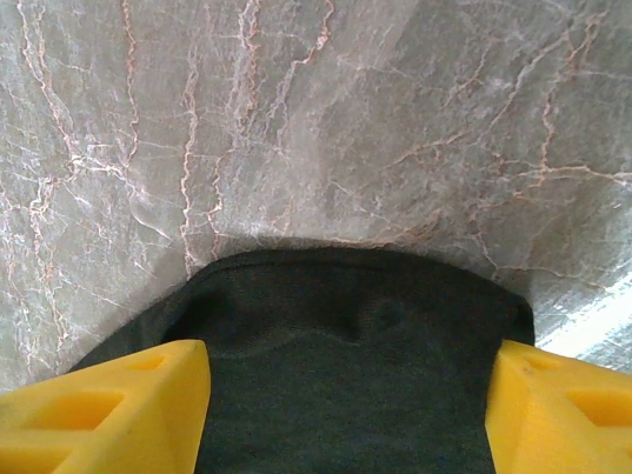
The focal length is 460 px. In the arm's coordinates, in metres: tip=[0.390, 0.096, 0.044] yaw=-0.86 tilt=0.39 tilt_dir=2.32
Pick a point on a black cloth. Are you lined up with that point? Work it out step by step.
Black cloth: at (353, 355)
Where the gripper would land: (370, 308)
Gap right in the picture ≈ -0.004 m
Gap up in the picture ≈ -0.017 m
Picture right, in the arm's axes = (cos(yaw), sin(yaw)) = (cos(-0.86), sin(-0.86)) = (0.652, -0.758)
Picture up, in the arm's axes = (-sin(yaw), cos(yaw)) = (0.758, 0.652)
Move = gap right × picture right + gap up × picture up = -0.004 × (0.652, -0.758) + (-0.017) × (0.758, 0.652) = (-0.015, -0.008) m
New position = tip + move = (0.390, 0.096) + (-0.015, -0.008) = (0.375, 0.088) m
Length of the move = √((-0.015)² + (-0.008)²) = 0.017 m
Lined up (within 0.02 m)? 0.017 < 0.02, so yes
